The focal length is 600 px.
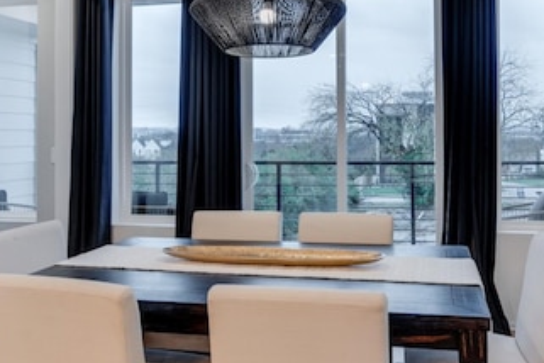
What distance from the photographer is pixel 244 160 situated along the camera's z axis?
4243 millimetres

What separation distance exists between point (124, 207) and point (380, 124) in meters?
2.01

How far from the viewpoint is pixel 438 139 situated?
392cm

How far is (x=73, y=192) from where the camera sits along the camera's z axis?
14.4 ft

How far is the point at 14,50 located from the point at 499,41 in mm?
3664

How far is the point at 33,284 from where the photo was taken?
5.82ft

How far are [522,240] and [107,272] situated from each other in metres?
2.60

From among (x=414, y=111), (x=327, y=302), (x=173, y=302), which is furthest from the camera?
(x=414, y=111)

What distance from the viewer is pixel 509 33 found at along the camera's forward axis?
3.80 meters

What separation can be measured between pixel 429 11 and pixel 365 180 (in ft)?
4.07

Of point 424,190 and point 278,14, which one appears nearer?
point 278,14

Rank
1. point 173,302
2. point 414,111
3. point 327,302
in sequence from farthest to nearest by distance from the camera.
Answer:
point 414,111 → point 173,302 → point 327,302

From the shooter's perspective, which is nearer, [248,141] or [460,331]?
[460,331]

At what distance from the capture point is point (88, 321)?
173 cm

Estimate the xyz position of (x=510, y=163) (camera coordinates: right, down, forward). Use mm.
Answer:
(1577, -118, 3858)

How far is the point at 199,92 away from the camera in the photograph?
4091 millimetres

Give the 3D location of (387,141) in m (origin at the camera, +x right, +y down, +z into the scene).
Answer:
(0.80, -0.28, 4.07)

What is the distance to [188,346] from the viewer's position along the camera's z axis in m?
2.60

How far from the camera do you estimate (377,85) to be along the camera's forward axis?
405cm

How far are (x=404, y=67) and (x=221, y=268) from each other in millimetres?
2200

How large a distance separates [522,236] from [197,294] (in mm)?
2497

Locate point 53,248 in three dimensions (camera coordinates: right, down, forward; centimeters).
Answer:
(-102, 31, 293)

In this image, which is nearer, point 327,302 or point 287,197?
point 327,302
